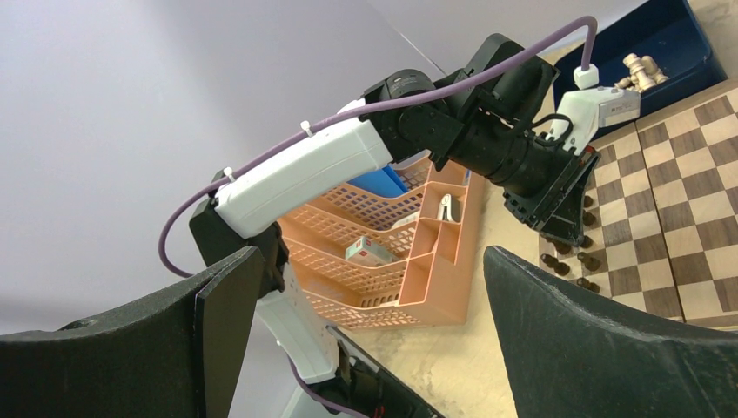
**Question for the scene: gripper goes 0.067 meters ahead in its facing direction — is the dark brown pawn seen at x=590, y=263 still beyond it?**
yes

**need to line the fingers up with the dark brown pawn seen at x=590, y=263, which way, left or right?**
right

